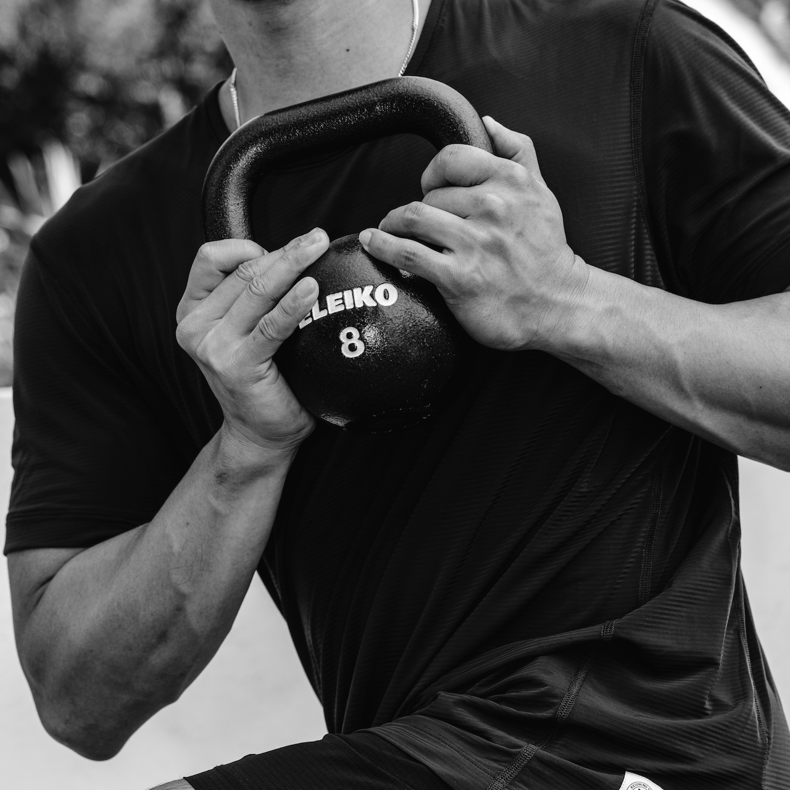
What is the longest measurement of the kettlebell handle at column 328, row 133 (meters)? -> 0.180 meters.
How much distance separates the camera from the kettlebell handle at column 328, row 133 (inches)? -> 40.2 inches.
